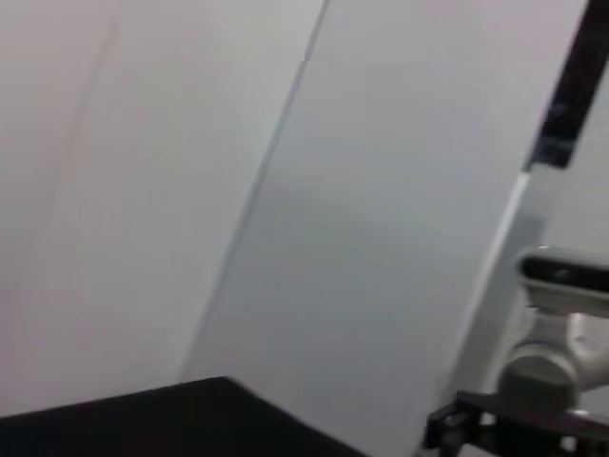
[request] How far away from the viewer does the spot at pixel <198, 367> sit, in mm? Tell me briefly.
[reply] Seen from the camera, the spot at pixel <198, 367> lies at a depth of 967mm.
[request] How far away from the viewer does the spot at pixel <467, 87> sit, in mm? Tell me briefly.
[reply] Seen from the camera, the spot at pixel <467, 87> lies at a depth of 897mm.
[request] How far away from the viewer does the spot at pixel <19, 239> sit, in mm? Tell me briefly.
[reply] Seen from the camera, the spot at pixel <19, 239> lies at a depth of 616mm.
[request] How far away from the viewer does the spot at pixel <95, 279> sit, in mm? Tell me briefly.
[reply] Seen from the camera, the spot at pixel <95, 279> lies at a depth of 719mm.
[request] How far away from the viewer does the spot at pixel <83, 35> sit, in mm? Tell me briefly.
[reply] Seen from the camera, the spot at pixel <83, 35> lies at a depth of 588mm.
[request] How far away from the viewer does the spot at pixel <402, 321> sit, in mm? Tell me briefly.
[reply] Seen from the camera, the spot at pixel <402, 321> lies at a depth of 890mm.
